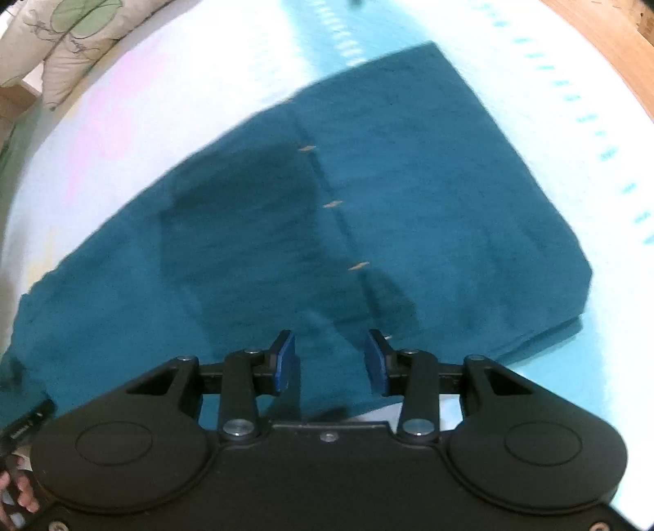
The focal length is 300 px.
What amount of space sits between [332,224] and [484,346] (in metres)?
0.112

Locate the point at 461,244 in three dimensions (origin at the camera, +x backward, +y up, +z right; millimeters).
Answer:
(-157, 18, 72)

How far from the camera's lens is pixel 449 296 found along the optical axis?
157 millimetres

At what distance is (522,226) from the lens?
15.0 cm

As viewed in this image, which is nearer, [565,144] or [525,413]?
[525,413]

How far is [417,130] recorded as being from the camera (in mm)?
169

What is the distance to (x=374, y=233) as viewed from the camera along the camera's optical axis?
0.169m

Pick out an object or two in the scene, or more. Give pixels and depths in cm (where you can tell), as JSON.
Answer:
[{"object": "pillow", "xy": [70, 45]}, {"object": "pants", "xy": [408, 183], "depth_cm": 16.7}]

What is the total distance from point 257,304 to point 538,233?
0.175m

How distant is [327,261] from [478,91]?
162 mm

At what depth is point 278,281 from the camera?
181mm

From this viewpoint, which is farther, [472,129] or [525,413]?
[472,129]

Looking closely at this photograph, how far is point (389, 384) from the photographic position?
0.093 metres

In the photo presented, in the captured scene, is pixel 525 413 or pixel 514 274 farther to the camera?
pixel 514 274

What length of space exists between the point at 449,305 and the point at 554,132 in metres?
0.148

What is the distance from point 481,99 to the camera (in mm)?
165

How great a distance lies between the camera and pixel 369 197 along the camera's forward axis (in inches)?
6.76

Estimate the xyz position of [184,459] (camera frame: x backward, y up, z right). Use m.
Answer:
(-0.045, -0.034, -0.028)
